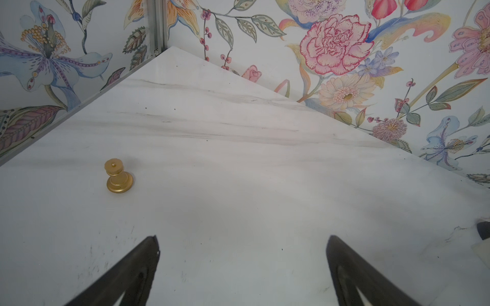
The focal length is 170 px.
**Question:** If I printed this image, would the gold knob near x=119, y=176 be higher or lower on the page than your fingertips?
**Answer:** higher

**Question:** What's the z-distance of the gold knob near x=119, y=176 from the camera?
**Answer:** roughly 0.215 m

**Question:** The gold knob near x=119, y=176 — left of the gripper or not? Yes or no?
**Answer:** yes

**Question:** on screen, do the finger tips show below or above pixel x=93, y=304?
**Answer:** above

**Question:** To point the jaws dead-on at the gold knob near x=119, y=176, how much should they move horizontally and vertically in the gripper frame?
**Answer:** left 0.154 m, then down 0.038 m

